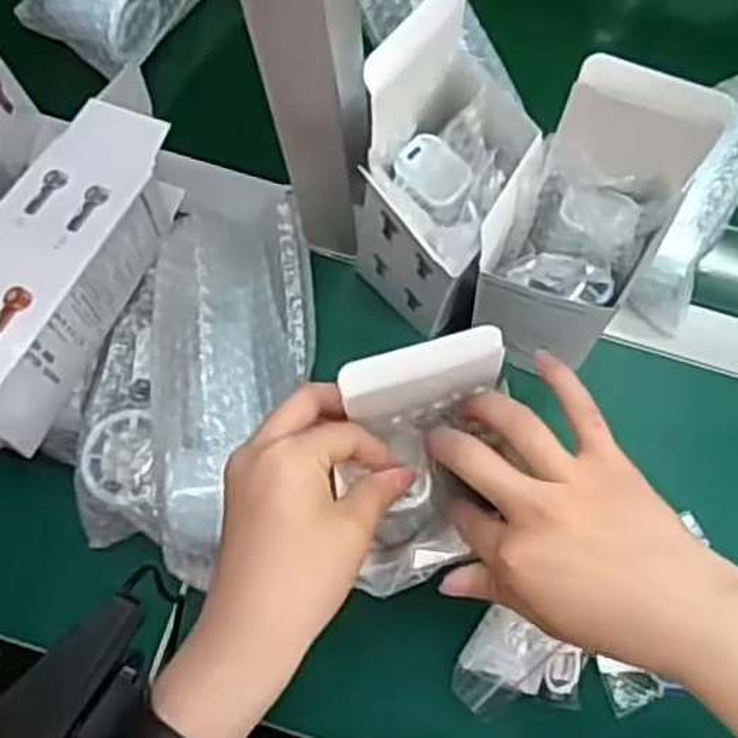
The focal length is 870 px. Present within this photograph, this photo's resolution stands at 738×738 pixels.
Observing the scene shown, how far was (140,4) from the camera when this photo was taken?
61.1cm

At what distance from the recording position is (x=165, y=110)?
68.4cm

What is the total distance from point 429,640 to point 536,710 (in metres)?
0.095

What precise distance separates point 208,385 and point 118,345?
0.105 metres

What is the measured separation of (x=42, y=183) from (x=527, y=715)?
1.384 ft

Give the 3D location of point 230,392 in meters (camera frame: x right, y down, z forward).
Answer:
(-0.071, 0.011, 0.466)

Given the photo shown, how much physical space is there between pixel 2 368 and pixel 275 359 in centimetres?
14.1

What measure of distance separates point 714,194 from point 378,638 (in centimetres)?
37.4

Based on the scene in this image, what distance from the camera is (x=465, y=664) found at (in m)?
0.536

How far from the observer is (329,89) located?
15.59 inches

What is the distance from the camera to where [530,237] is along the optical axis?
18.28 inches

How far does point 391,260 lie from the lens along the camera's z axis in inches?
21.01

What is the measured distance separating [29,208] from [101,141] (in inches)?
2.17

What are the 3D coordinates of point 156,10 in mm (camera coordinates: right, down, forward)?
(-150, -258, 625)

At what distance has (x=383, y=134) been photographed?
1.356 ft

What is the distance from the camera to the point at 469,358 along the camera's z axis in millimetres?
345

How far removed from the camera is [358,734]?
536 millimetres

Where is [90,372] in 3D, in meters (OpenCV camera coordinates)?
(-0.166, 0.000, 0.538)
